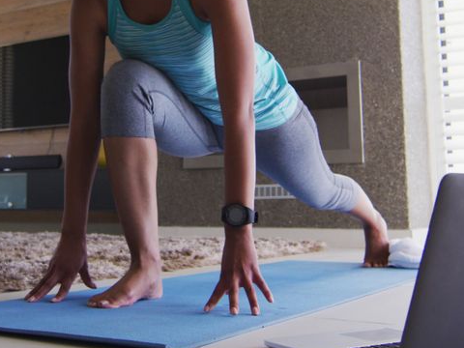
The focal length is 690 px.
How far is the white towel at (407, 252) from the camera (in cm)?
199.6
